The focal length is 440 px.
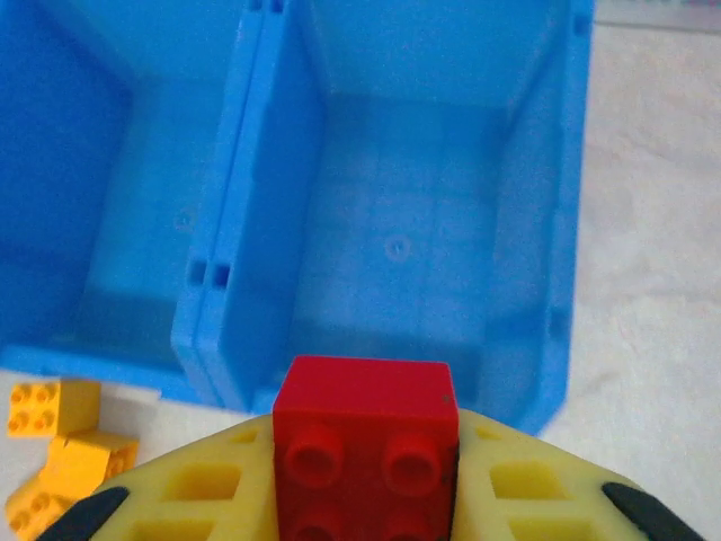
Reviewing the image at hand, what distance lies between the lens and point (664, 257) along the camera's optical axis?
283 millimetres

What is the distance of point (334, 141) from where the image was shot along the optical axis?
1.028 ft

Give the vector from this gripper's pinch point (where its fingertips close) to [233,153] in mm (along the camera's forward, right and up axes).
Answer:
(108, -57, 89)

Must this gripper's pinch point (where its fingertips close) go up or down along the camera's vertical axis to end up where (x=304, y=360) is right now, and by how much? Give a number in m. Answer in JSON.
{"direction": "up", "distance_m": 0.017}

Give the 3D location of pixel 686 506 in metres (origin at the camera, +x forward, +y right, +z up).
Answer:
(0.257, 0.194, -0.137)

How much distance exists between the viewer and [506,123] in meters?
0.300

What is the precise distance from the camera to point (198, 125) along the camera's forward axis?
32.6 cm

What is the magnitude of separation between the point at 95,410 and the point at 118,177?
0.165 metres

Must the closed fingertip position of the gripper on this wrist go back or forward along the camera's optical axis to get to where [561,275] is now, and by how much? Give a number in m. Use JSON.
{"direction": "forward", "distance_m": 0.086}

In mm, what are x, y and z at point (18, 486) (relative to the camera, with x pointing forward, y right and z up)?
(296, -227, -144)

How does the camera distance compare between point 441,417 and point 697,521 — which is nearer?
point 441,417

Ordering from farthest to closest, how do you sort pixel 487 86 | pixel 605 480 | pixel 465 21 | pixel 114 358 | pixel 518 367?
pixel 487 86
pixel 114 358
pixel 465 21
pixel 518 367
pixel 605 480

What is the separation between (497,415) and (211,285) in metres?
0.155

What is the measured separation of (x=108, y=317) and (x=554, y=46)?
320 millimetres

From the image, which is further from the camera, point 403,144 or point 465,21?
point 403,144

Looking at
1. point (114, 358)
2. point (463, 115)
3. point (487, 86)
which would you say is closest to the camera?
point (114, 358)

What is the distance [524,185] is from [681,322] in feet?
0.463

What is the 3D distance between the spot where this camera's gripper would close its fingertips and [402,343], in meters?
0.196

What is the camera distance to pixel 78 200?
0.295 m

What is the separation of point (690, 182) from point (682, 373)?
0.125m

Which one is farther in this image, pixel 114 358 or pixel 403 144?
pixel 403 144

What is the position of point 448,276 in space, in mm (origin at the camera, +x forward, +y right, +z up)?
(290, 61, -3)

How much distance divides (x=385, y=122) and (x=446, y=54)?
0.063 meters

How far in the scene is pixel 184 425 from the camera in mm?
293

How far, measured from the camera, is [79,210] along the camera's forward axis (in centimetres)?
29.7

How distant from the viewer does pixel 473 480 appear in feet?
0.216

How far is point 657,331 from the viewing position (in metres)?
0.276
